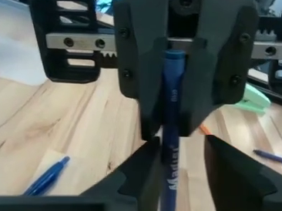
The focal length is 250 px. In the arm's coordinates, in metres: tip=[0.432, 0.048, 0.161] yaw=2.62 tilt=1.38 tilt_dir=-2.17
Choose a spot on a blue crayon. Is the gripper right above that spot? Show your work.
Blue crayon: pixel (170, 109)
Where the gripper would land: (182, 146)
Error right in the picture ≈ -0.014 m
Error up in the picture ≈ -0.008 m (measured parallel to the ground, though from here the point appears above the landing spot)
Picture right, in the arm's axes = (cos(yaw), sin(yaw)) = (cos(2.62), sin(2.62)) = (-0.867, 0.498)
Picture up, in the arm's axes = (-sin(yaw), cos(yaw)) = (-0.498, -0.867)
Move = error right × picture right + error up × picture up = -0.014 × (-0.867, 0.498) + (-0.008) × (-0.498, -0.867) = (0.016, 0.000) m
New position = tip + move = (0.432, 0.048) + (0.016, 0.000) = (0.448, 0.048) m
Length of the move = √(0.016² + 0.000²) = 0.016 m
Lined up (within 0.02 m)? 0.016 < 0.02, so yes
